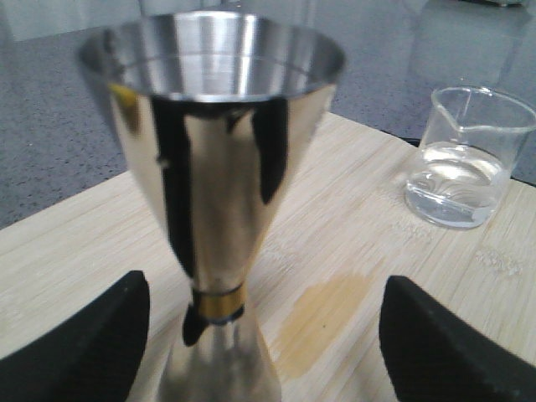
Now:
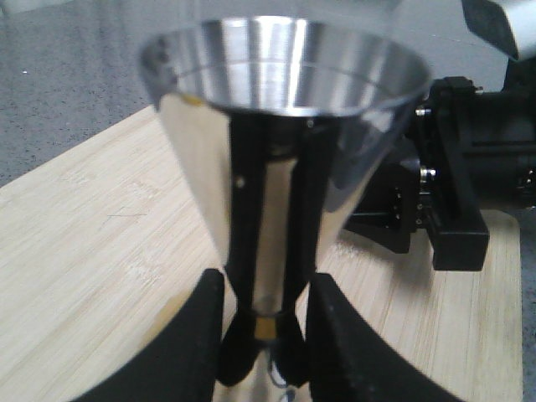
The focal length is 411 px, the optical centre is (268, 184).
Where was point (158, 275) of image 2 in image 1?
[294, 263]
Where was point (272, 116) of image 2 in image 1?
moved
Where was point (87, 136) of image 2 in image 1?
hidden
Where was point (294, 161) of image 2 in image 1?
moved
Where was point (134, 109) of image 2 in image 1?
hidden
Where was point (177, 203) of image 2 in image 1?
[308, 195]
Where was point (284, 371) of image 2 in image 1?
moved
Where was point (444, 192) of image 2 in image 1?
out of view
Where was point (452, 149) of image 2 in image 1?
out of view
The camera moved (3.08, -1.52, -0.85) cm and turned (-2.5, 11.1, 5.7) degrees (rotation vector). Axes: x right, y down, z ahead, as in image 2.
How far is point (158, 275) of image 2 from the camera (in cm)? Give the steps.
In image 1: (294, 263)
Lens distortion: small
With the camera's turn undone = (294, 263) rotated by (2.5, -11.1, -5.7) degrees = (221, 246)
Disparity in x = 221 - 158 = 63 px
Pixels from centre = 221 - 268 = -47 px
Depth = (focal length * move right - pixels from centre * move ahead) / disparity = (411 * 3.08 - (-47) * (-0.85)) / 63 = (1265.88 - 39.95) / 63 = 1225.93 / 63 = 19.5 cm
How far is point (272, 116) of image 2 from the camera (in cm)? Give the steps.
In image 1: it moved, so can't triangulate
Depth ≈ 6.5 cm
